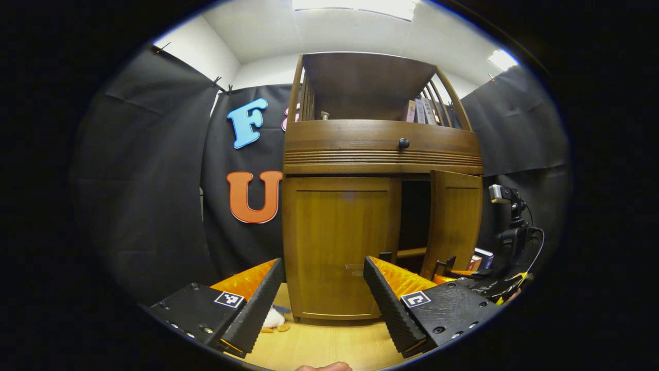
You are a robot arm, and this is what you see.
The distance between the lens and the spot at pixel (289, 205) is 13.7 inches.
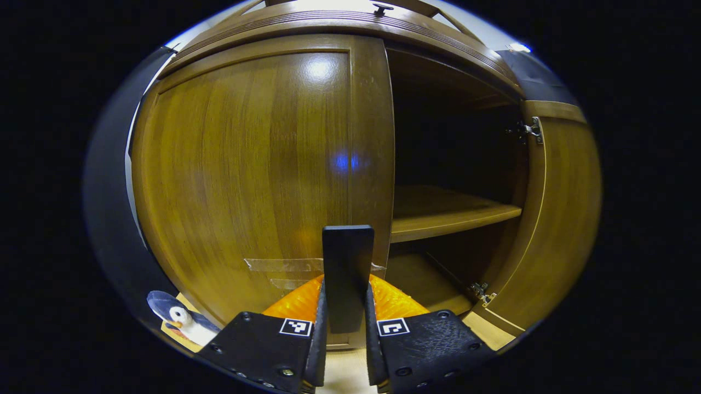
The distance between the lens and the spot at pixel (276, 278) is 5.4 inches.
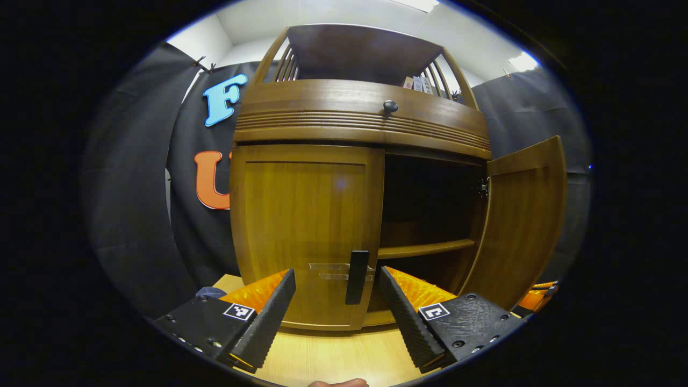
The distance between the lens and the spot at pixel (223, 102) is 21.7 inches.
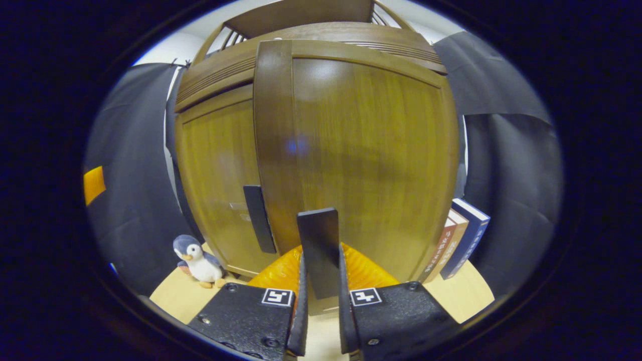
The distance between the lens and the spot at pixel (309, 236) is 4.4 inches.
